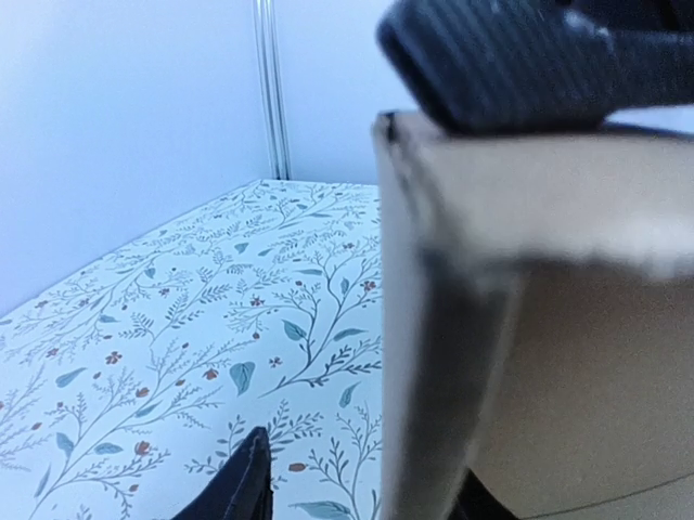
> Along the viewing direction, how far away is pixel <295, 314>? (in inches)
Around 12.5 inches.
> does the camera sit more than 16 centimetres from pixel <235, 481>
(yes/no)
No.
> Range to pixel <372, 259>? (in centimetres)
The camera is 39.8 centimetres from pixel <372, 259>.
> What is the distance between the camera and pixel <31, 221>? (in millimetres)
Estimated at 358 millimetres.
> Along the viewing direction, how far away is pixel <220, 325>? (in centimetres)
Around 30.7 centimetres.
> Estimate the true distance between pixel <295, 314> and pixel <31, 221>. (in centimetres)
Somewhere around 37.3 centimetres.
